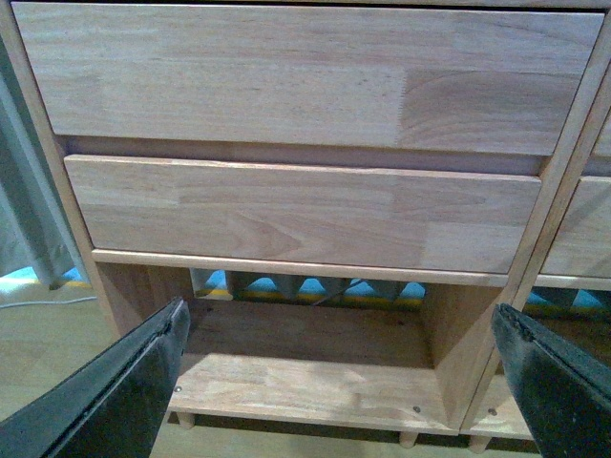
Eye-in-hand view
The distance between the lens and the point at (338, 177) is 427 millimeters.
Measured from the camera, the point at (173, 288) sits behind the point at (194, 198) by 351 millimeters.
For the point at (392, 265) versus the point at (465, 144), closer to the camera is the point at (465, 144).
